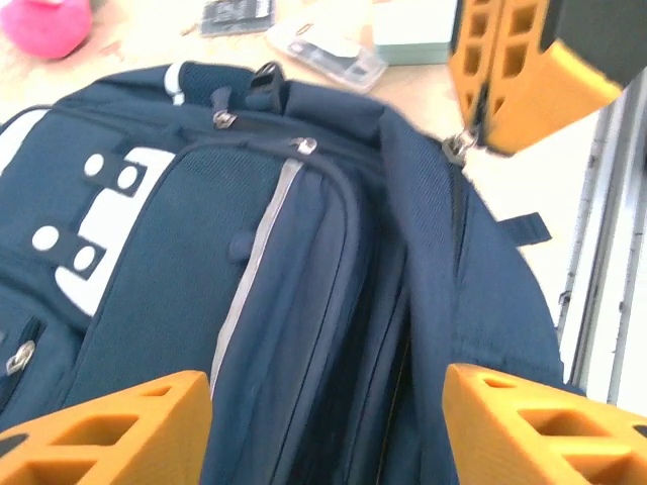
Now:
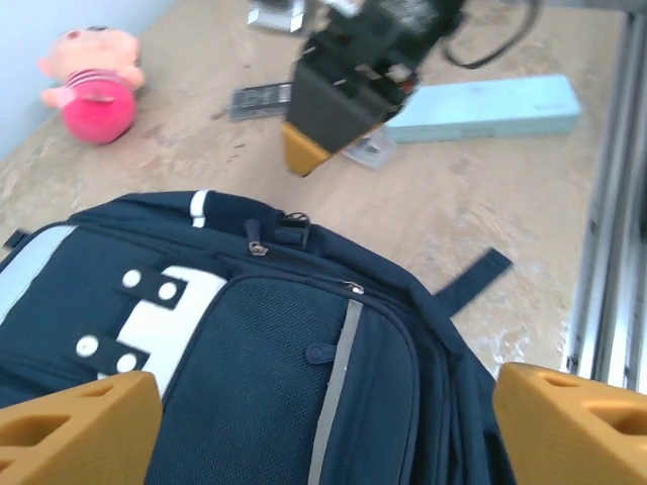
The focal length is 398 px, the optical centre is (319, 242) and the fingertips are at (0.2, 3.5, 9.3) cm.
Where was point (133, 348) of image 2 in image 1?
[92, 243]
